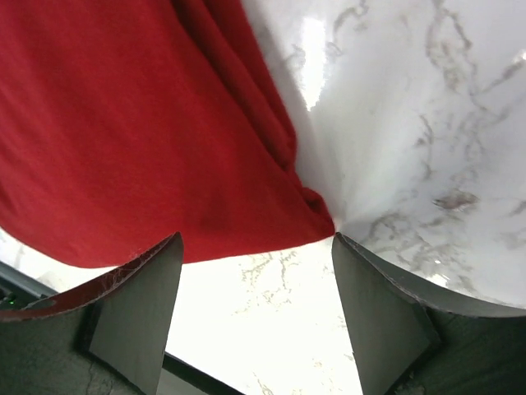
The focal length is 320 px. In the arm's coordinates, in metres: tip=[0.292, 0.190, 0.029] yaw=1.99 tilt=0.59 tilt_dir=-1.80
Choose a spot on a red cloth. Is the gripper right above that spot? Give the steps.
Red cloth: at (146, 131)
Going straight down, the gripper lands at: (265, 234)
Error right in the picture ~ -0.055 m
Error up in the picture ~ 0.046 m
Picture right, in the arm's axes = (cos(yaw), sin(yaw)) = (cos(1.99), sin(1.99)) = (-0.407, 0.913)
Picture up, in the arm's axes = (-sin(yaw), cos(yaw)) = (-0.913, -0.407)
Move = error right * picture right + error up * picture up = -0.055 * (-0.407, 0.913) + 0.046 * (-0.913, -0.407) = (-0.020, -0.069) m
Target = tip + move = (0.292, 0.190) + (-0.020, -0.069) = (0.272, 0.121) m
Length of the move = sqrt((-0.020)**2 + (-0.069)**2) = 0.072 m
Lined up (within 0.02 m)? 0.072 >= 0.02, so no
